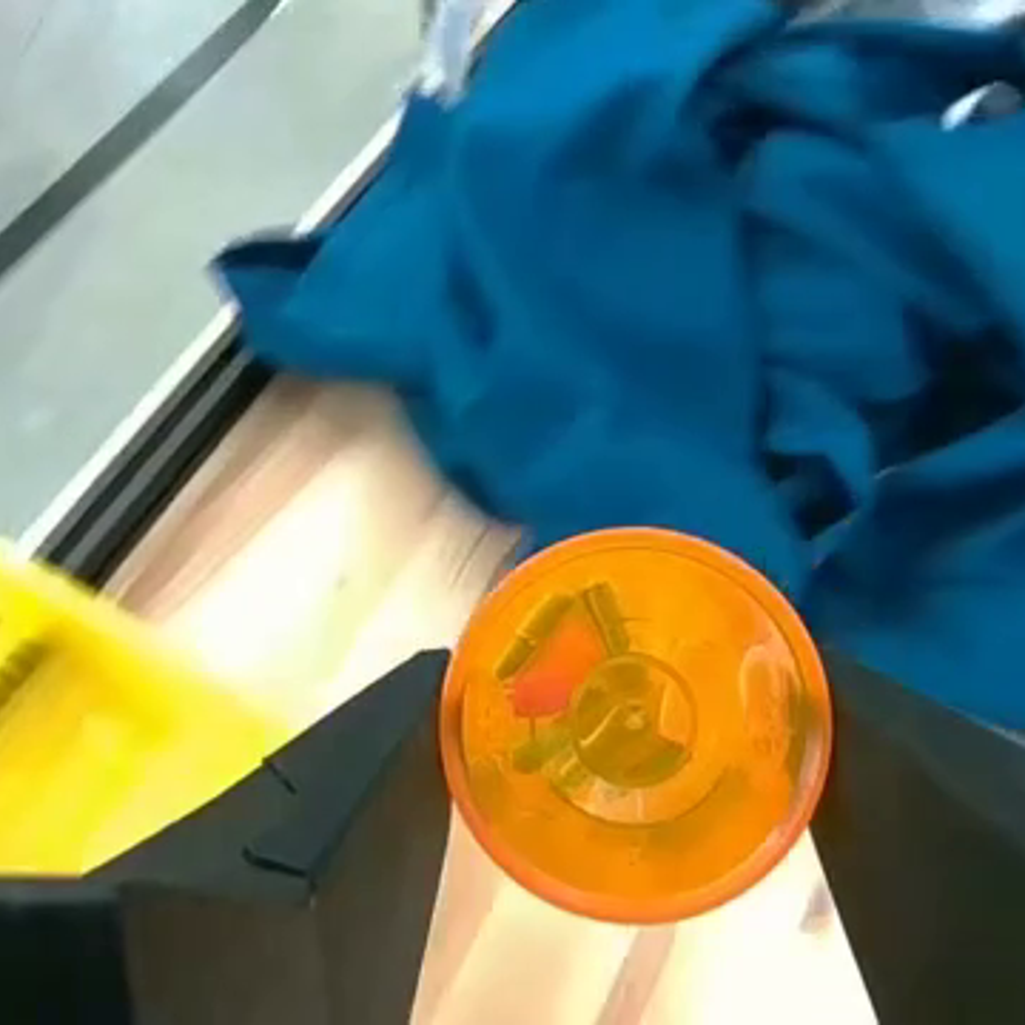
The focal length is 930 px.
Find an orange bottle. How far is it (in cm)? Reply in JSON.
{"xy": [630, 724], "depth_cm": 8.9}
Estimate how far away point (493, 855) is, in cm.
8.7
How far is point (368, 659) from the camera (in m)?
0.33
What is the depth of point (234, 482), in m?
0.37
